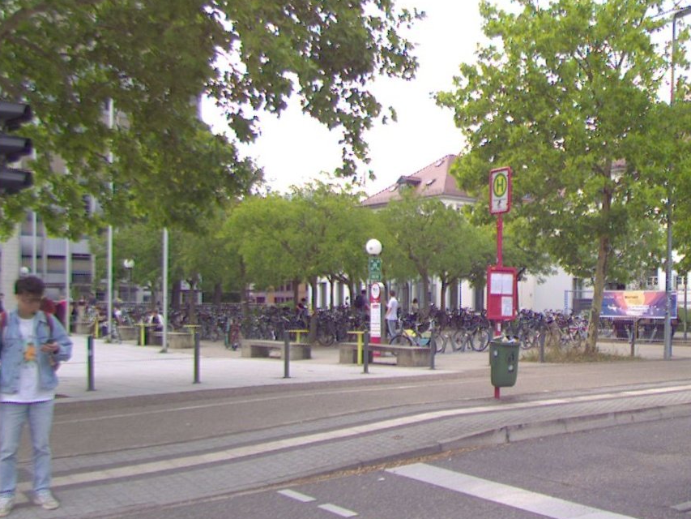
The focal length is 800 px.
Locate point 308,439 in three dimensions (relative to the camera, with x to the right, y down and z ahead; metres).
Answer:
(-0.39, 1.92, 9.08)

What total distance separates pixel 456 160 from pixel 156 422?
10.6 metres

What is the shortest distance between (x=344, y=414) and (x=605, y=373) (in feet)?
21.9

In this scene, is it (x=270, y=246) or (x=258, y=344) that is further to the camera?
(x=270, y=246)

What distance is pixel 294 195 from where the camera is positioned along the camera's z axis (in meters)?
31.5

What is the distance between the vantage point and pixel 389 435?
8944mm

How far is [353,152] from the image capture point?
1260 centimetres

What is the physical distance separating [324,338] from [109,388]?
57.0 feet

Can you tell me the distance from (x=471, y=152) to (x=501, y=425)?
33.2 ft

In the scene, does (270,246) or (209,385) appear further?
(270,246)

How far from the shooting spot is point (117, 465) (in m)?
8.24

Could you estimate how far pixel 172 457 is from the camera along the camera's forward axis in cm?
852

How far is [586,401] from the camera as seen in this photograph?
1087 cm

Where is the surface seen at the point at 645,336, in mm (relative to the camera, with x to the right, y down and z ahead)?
(11205, 2741, 28693)

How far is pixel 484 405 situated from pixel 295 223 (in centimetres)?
2001

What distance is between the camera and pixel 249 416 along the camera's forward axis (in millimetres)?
10371

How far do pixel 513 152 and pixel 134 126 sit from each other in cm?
714

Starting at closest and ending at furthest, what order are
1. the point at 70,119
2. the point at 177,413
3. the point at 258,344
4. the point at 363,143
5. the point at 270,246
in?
the point at 177,413, the point at 363,143, the point at 70,119, the point at 258,344, the point at 270,246

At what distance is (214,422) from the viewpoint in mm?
10120

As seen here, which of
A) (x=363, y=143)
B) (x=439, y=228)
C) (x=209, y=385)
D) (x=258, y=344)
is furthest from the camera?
(x=439, y=228)

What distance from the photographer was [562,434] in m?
9.36

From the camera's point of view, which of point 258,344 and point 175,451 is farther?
point 258,344

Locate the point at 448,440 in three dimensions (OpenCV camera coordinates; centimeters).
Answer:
(112, 190, 861)
